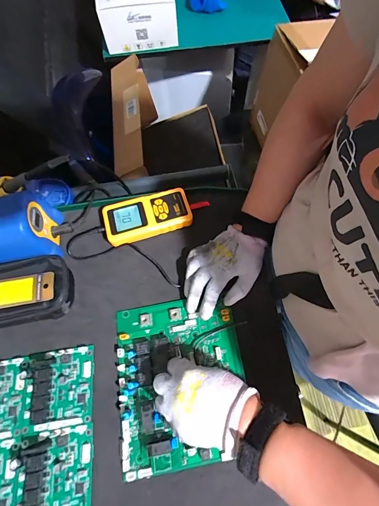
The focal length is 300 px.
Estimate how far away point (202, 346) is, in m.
0.39
